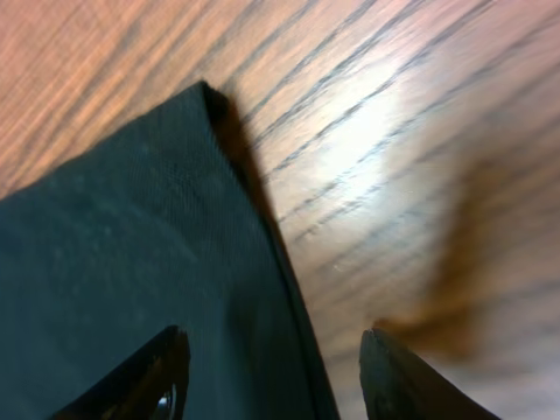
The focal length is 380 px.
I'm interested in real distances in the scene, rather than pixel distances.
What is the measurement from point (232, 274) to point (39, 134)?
0.10 meters

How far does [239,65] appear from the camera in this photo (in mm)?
112

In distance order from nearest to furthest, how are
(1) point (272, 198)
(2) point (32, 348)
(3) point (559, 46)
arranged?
1. (3) point (559, 46)
2. (1) point (272, 198)
3. (2) point (32, 348)

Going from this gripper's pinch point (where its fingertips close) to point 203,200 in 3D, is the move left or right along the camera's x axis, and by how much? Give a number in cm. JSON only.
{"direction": "left", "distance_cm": 2.2}

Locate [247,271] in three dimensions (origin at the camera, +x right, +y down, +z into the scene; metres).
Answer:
(-0.010, 0.019, 0.116)

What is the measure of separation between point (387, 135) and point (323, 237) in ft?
0.11

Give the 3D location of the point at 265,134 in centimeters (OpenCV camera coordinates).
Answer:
(-0.4, -2.2, 11.2)

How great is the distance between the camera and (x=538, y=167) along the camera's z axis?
0.09m

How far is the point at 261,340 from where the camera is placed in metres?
0.12

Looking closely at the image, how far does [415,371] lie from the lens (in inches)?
2.70

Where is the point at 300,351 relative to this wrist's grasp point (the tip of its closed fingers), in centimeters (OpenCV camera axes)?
(0.8, 0.8, 1.8)

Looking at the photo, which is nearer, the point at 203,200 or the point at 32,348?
the point at 203,200

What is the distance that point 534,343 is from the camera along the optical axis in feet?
0.31

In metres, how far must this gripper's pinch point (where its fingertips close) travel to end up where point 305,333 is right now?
0.02

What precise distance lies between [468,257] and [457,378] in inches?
1.30

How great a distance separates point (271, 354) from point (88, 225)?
8.0 centimetres

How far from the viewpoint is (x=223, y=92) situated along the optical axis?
4.52 inches

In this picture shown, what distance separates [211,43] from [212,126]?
2.5cm

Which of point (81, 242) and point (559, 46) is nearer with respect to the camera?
point (559, 46)

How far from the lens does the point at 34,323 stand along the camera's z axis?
0.15 metres

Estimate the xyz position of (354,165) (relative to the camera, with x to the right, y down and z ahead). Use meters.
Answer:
(0.020, -0.012, 0.104)

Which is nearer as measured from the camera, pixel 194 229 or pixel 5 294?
pixel 194 229

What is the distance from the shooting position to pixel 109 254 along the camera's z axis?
0.13 m

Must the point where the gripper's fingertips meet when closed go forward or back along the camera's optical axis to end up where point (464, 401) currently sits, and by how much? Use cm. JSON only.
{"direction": "back", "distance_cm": 3.6}

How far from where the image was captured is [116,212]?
13.0 centimetres

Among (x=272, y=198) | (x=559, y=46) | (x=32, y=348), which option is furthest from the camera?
(x=32, y=348)
